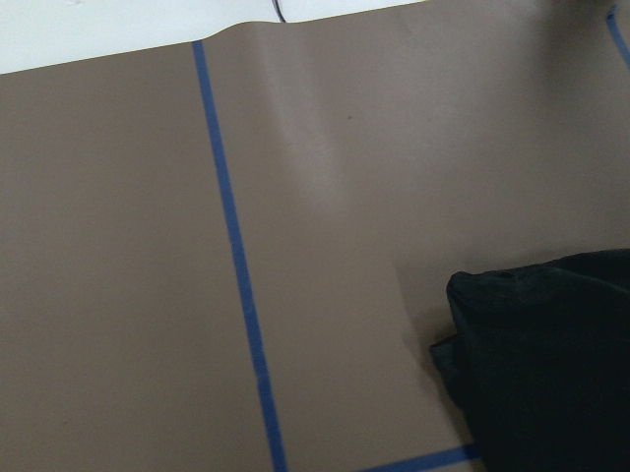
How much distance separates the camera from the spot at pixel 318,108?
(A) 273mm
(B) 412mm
B
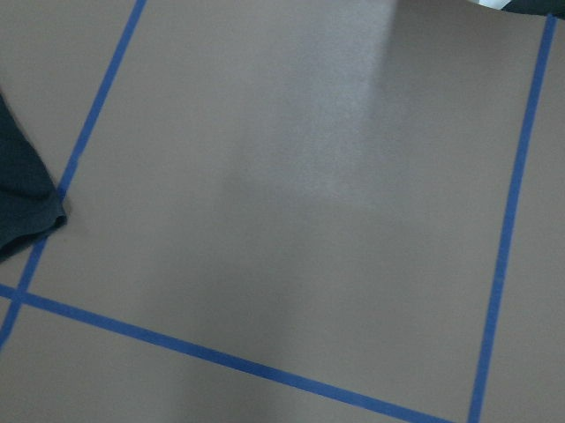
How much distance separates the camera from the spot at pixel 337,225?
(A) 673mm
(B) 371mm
B
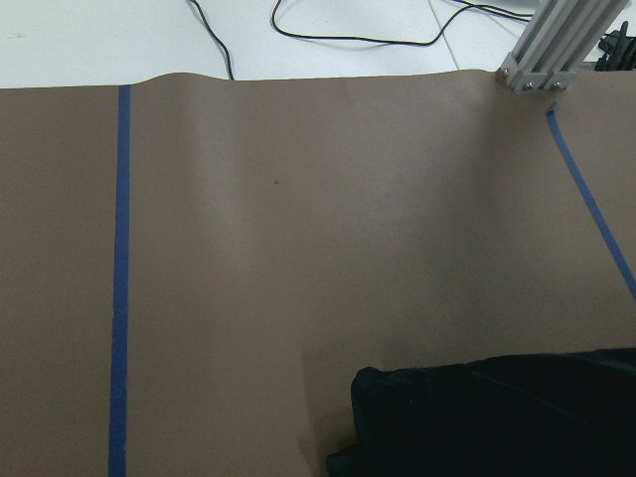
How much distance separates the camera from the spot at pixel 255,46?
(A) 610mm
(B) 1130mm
A
